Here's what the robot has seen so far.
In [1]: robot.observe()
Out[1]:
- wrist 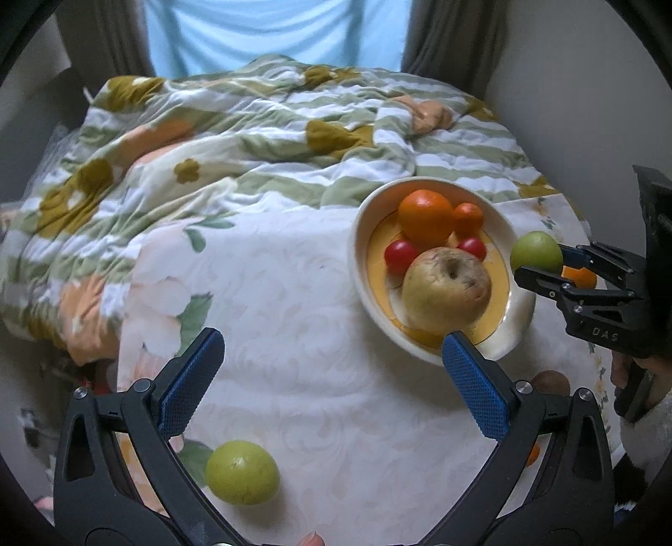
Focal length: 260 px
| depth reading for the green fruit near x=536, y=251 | 16.2 centimeters |
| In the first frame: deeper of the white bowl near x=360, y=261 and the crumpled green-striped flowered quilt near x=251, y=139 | The crumpled green-striped flowered quilt |
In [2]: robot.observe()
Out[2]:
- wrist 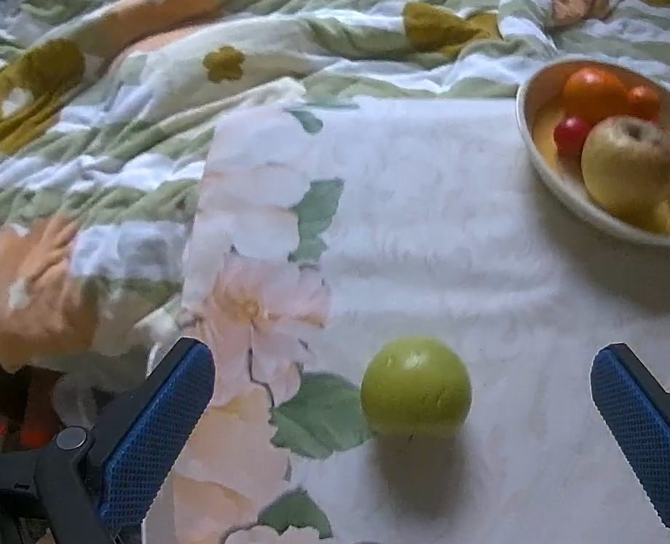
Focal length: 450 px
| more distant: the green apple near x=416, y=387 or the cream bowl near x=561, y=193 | The cream bowl |
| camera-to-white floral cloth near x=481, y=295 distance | 26.5 centimeters |
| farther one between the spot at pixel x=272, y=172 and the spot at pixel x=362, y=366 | The spot at pixel x=272, y=172 |
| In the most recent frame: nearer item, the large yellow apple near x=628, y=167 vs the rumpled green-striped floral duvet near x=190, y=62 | The large yellow apple |
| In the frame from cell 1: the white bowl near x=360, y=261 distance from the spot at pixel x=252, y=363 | 12.7 centimeters |
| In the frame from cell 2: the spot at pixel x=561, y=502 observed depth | 20.1 centimeters |
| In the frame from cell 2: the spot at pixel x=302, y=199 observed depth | 30.6 centimeters |
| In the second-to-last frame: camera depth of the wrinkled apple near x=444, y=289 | 16.6 centimeters |
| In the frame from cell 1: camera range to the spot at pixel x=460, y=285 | 16.5 centimeters |
